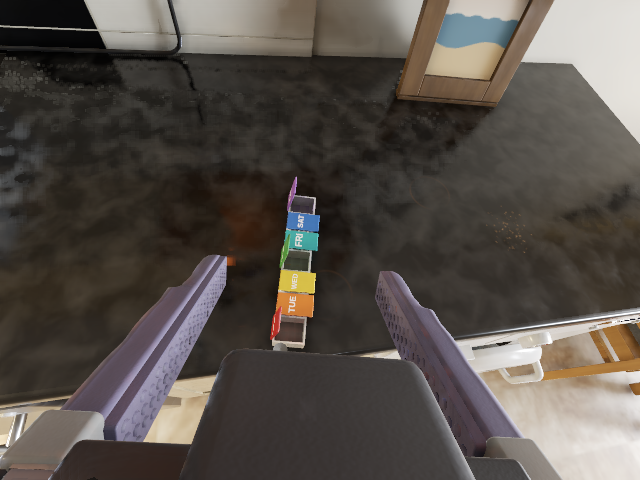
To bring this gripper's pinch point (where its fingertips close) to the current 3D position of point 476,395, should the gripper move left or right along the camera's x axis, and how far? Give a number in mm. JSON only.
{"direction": "right", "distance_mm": 53}

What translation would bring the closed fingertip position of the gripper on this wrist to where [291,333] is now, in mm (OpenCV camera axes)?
(-27, 96, 220)

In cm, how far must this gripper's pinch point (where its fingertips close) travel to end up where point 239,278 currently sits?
26.9

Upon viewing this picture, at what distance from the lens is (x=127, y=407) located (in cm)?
7.2

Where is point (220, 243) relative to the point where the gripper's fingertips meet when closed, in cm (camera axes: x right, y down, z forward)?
(-13.1, -1.5, 26.9)

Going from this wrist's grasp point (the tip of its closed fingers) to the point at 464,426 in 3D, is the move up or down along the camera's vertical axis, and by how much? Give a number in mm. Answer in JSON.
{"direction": "down", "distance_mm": 27}

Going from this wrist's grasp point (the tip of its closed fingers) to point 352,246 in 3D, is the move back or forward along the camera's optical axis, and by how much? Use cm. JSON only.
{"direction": "forward", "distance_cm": 29.2}

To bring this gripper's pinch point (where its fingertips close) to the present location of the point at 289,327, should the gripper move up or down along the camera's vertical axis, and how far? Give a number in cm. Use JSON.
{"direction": "down", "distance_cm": 9.0}

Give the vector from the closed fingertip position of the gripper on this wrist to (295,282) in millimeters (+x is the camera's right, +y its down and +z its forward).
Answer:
(-22, 34, 226)

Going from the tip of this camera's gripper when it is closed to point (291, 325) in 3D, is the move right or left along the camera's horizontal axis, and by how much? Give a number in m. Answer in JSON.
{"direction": "left", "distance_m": 0.027}

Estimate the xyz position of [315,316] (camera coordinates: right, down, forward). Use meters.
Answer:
(-0.006, 0.099, 0.403)

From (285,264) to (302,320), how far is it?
0.085 meters

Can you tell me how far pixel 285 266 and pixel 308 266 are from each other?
3.2 centimetres

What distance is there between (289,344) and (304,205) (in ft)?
0.691

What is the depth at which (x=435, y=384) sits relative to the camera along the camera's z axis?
0.313 ft

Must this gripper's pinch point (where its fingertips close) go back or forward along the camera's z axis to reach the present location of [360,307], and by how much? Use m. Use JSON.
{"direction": "forward", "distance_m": 0.249}

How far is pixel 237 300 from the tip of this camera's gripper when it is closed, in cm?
25.9

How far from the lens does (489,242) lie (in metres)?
0.493

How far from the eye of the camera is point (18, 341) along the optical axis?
13.73 inches

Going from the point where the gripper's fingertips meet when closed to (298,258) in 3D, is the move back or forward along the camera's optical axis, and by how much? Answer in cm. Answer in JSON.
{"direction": "forward", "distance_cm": 27.0}
